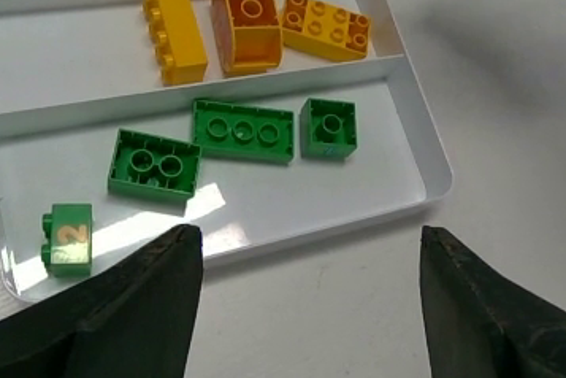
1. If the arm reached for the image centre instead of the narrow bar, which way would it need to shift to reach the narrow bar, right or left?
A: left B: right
A
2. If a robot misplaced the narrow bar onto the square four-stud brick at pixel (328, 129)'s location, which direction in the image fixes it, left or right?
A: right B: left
B
